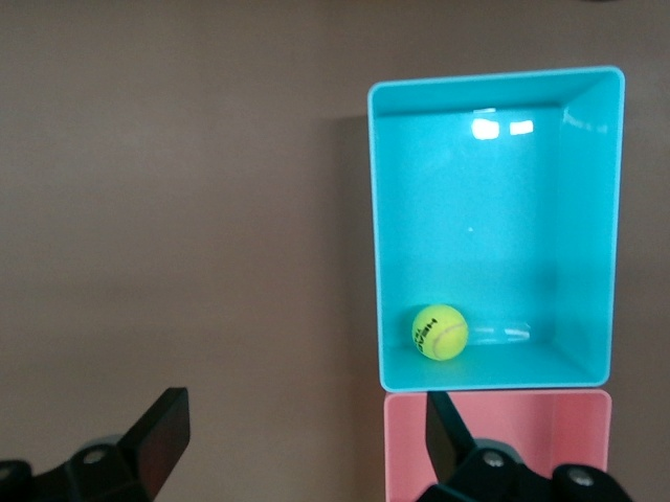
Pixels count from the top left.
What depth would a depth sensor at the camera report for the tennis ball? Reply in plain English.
The camera is 47.2 cm from the tennis ball.
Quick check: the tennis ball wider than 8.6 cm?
no
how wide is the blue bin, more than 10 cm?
yes
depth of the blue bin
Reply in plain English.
It's 41.3 cm away.
